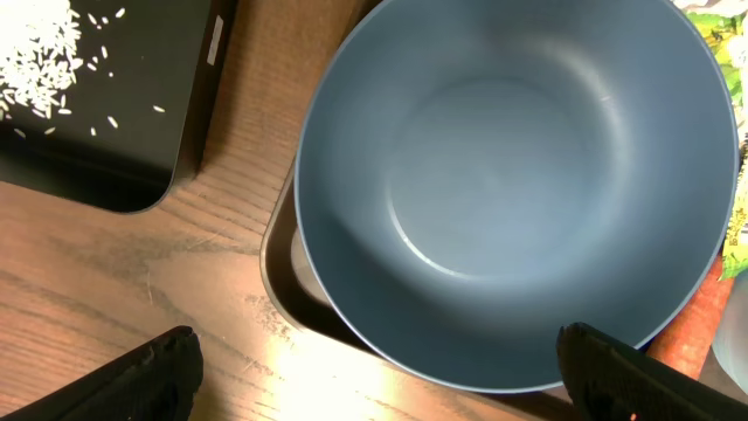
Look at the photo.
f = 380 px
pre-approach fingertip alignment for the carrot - 6.9 inches right, 3.7 inches down
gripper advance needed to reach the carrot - 3.5 inches
